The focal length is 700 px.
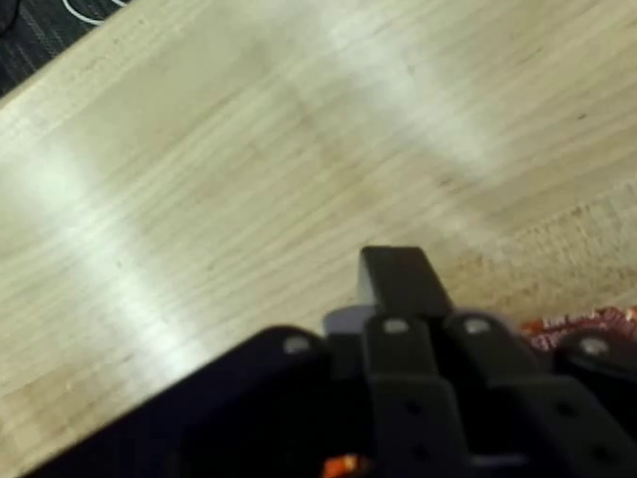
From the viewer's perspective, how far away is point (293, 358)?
0.376 ft

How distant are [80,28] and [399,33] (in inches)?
52.27

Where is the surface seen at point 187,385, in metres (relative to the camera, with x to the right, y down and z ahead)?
(-0.020, 0.023, 0.107)

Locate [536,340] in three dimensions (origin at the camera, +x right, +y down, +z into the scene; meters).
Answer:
(0.057, 0.026, 0.188)

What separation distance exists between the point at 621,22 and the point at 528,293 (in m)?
0.076

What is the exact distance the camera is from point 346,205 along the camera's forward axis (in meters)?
0.214

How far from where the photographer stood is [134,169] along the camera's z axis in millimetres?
239

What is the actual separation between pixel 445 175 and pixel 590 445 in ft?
0.395

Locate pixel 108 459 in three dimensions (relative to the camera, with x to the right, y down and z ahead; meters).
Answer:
(-0.027, 0.029, 0.090)

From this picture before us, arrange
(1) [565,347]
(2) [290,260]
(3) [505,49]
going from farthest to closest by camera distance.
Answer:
(2) [290,260] → (3) [505,49] → (1) [565,347]

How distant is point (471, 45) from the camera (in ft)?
0.653

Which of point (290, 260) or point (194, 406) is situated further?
point (290, 260)

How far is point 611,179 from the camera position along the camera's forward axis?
7.42 inches

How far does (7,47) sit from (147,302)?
4.587 feet

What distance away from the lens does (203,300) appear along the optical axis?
0.233 m

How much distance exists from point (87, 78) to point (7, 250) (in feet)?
0.243

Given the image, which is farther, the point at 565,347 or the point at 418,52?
the point at 418,52

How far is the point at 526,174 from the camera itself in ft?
0.643

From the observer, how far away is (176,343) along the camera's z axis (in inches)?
9.37

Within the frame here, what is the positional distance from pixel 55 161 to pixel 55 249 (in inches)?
1.29

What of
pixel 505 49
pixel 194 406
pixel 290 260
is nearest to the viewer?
pixel 194 406

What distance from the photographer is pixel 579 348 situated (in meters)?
0.122
